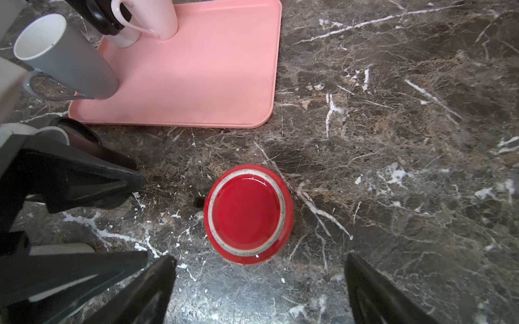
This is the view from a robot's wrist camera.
[request] Suppose I mirror this picture across its horizontal axis. Would the grey mug at (x=62, y=56) then appear on the left or right? Return JSON.
[reply] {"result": "left"}
[request] Quick one, camera's view: which side of the grey mug at (x=62, y=56) is farther from the gripper, left or right? Return JSON.
[reply] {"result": "left"}
[request] To move the pale pink mug at (x=154, y=12) away from the middle of the image, do I slide it left or right? Return JSON.
[reply] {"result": "left"}
